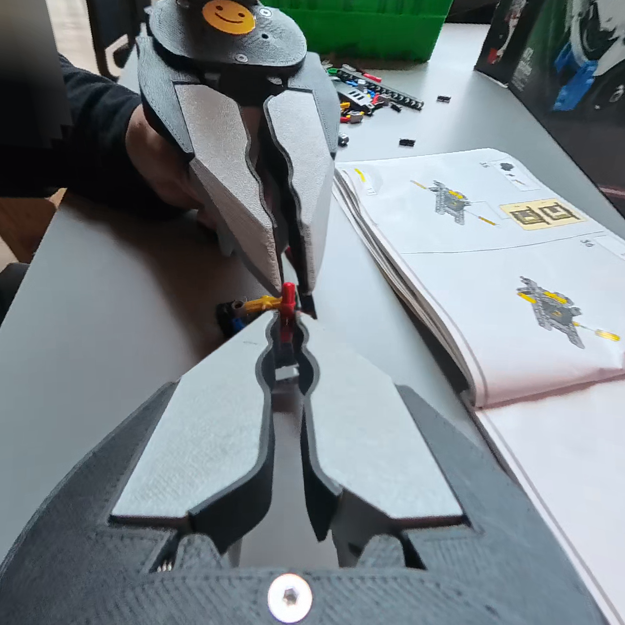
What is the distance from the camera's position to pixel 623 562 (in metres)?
0.15

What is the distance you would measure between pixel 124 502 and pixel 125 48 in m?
1.58

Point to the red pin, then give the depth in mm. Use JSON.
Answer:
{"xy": [287, 292], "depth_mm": 143}

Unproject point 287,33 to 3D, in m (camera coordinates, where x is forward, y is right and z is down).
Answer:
(0.195, -0.014, -0.136)

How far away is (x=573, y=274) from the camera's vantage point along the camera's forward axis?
0.906 feet

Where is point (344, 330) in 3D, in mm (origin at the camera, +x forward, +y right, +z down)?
(231, 19, 14)

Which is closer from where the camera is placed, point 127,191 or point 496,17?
point 127,191

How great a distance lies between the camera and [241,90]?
18.5cm

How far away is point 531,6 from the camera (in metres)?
0.49

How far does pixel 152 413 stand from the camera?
0.268 ft

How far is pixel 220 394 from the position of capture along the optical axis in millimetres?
88

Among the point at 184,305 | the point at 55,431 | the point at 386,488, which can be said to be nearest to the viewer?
the point at 386,488

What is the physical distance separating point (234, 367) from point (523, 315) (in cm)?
20.7

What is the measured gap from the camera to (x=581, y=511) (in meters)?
0.17

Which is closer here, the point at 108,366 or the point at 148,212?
the point at 108,366

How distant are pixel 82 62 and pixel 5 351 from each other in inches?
120.95

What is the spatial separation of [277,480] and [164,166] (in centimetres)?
19.2

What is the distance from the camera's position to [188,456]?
0.07 m
